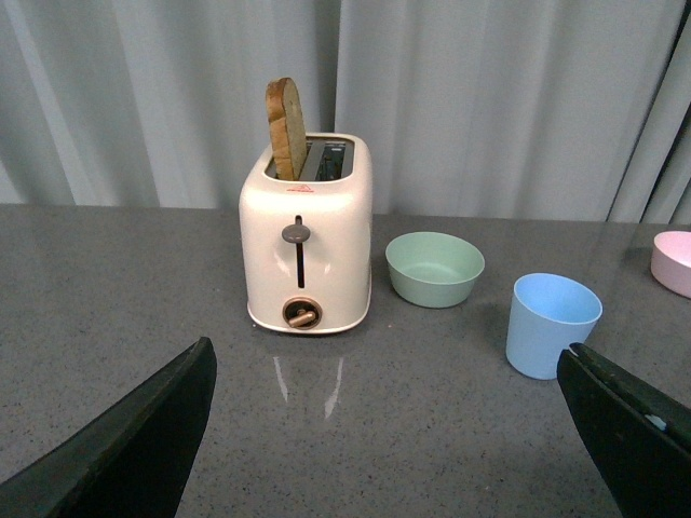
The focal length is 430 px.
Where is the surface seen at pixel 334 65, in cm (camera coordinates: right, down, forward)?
(-1.5, -28.5, 61.1)

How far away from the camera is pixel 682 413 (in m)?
0.074

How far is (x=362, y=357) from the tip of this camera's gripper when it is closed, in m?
0.344

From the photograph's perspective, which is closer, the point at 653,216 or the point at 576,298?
the point at 576,298

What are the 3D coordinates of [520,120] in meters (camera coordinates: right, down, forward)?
(0.266, -0.219, 0.647)

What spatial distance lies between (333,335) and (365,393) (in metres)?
0.087

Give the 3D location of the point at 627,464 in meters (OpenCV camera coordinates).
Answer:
(0.053, 0.037, 0.080)

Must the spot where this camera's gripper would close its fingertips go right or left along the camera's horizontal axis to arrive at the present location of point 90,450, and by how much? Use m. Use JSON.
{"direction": "left", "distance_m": 0.047}

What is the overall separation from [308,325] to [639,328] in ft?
1.240

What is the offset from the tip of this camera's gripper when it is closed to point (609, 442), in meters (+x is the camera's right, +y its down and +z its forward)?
(0.043, 0.014, -0.018)

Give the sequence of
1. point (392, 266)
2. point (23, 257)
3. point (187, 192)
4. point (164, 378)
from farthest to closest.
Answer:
point (187, 192) → point (23, 257) → point (392, 266) → point (164, 378)

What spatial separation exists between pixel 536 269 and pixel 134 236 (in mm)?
591

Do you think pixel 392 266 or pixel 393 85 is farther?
pixel 393 85

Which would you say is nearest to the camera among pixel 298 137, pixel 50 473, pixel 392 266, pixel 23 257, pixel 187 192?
pixel 50 473

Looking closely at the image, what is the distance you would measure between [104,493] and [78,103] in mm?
746

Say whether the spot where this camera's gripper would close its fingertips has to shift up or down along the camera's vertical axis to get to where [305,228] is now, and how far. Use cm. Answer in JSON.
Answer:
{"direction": "up", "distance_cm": 5.3}

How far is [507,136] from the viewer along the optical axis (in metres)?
0.665

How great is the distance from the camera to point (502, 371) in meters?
0.426

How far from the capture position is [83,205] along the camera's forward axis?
74.8 centimetres

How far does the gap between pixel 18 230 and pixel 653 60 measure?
970 millimetres

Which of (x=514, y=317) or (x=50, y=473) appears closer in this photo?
(x=50, y=473)

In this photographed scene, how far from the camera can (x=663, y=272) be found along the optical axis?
0.562 metres

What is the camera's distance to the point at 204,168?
69.7 centimetres

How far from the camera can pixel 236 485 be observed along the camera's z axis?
1.047ft

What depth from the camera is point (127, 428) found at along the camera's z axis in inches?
2.72

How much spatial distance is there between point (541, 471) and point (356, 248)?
0.780 ft

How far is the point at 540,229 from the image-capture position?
709 millimetres
